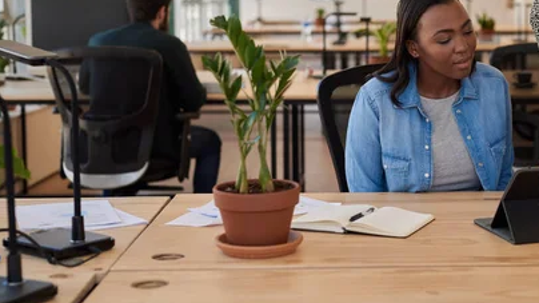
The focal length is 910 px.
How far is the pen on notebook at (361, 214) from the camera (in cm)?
185.6
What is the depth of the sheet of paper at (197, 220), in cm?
186.9
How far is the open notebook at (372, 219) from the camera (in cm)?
180.9
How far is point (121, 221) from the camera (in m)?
1.87
